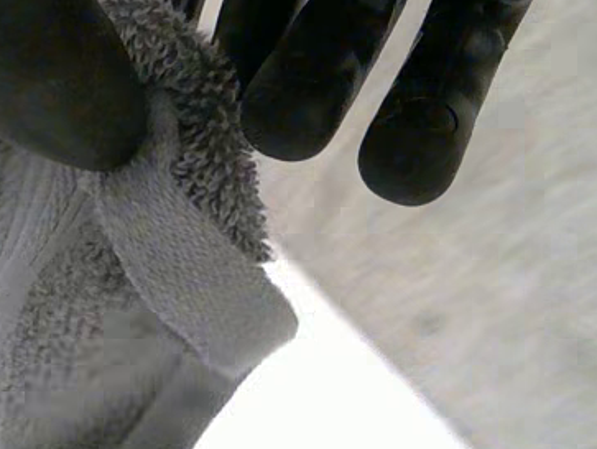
Is it the case that the spot at (380, 339) is closer to the camera than the spot at (548, 119)? nope
In the actual world, the spot at (548, 119) is how far from the spot at (380, 339), in centimeters? Leave out the unit. 29.1
Roughly how far is the spot at (441, 270) from the spot at (448, 194) in the actual scene, in centimeters? Leave out the unit. 8.1
Tell me the distance between the camera and the spot at (291, 216). [centimeters] Leave out the unit. 80.0
Find the real distance, not the image one, between the spot at (291, 216) and the spot at (541, 306). [centimeters] Leave out the unit. 28.9
How far does the camera sit from the spot at (448, 194), in centimeters? Leave out the unit. 70.7
Tell me the distance between the camera and the spot at (541, 306). [centimeters] Leave out the unit. 67.2
